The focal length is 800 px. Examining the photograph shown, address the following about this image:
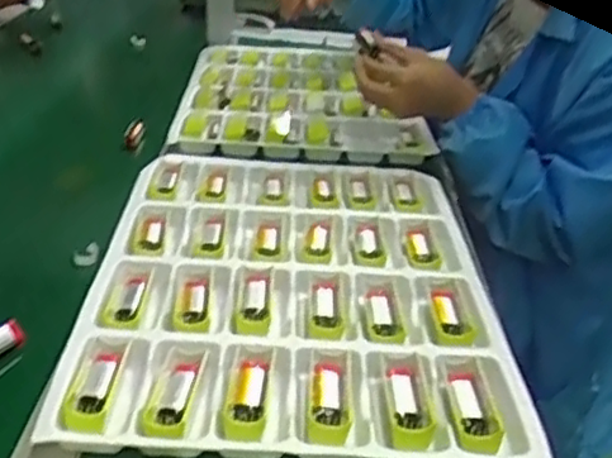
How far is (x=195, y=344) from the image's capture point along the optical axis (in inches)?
21.82

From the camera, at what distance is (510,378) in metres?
0.55

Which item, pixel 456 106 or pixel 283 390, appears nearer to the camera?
pixel 283 390

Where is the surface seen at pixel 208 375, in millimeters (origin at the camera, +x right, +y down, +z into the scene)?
(-66, 99, 541)

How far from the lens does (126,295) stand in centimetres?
60.9

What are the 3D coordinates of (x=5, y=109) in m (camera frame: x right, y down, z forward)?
(-0.484, -0.193, 1.274)

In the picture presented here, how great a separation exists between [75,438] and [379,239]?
33.7 centimetres

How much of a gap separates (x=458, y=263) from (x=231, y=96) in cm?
44.9

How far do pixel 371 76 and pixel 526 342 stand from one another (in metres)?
0.43

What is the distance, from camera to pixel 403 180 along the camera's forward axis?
816 millimetres

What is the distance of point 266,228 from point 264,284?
10.1cm

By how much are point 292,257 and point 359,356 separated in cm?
14.3

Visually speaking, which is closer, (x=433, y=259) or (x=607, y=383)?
(x=433, y=259)

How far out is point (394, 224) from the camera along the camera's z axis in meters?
0.74

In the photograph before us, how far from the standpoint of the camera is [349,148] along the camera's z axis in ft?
2.98

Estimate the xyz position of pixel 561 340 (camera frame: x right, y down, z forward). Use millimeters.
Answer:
(335, 147, 1067)

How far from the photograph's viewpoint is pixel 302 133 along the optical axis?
954mm

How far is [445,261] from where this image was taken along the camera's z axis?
695 millimetres

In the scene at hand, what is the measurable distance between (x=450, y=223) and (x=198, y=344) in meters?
0.28

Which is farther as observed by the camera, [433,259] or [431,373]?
[433,259]

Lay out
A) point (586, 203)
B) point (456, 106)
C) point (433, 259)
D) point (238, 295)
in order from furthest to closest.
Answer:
point (456, 106), point (586, 203), point (433, 259), point (238, 295)

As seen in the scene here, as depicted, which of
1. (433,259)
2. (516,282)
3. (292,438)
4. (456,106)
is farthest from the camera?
(516,282)

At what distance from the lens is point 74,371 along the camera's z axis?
522 millimetres
